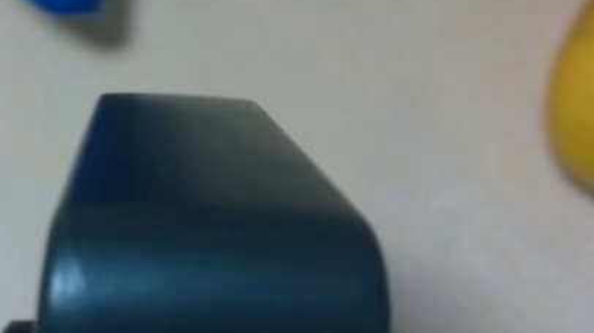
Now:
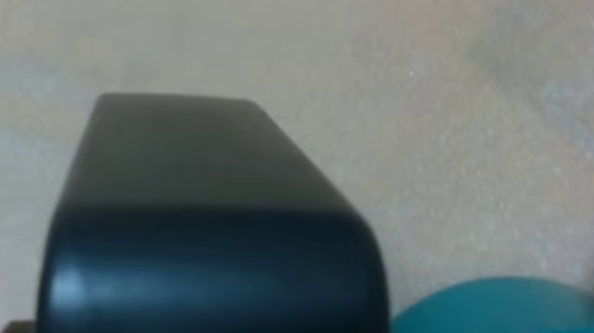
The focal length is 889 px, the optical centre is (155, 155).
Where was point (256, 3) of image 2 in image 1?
[0, 234]
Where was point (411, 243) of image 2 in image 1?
out of view
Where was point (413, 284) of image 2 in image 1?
out of view
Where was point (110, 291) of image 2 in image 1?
moved
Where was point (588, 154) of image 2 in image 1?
hidden
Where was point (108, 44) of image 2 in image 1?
out of view
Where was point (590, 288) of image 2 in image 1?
out of view
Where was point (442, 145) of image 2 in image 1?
hidden
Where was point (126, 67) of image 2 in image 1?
out of view
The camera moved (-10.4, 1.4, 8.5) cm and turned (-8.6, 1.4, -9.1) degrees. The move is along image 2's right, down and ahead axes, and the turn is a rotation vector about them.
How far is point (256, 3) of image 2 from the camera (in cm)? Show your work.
In image 1: (0, 234)
Lens distortion: small
Corrected for the turn = (0, 234) rotated by (8.6, -1.4, 9.1) degrees = (-22, 74)
Disparity in x = -22 − 256 = -278 px
Pixels from centre = -22 − 155 = -177 px
Depth = (focal length × move right − pixels from centre × move ahead) ÷ disparity = (889 × (-10.4) − (-177) × 8.5) ÷ (-278) = (-9245.6 − (-1504.5)) ÷ (-278) = -7741.1 ÷ (-278) = 27.8 cm
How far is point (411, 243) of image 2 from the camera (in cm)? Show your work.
In image 1: out of view, so can't triangulate
Estimated depth ≈ 28.8 cm
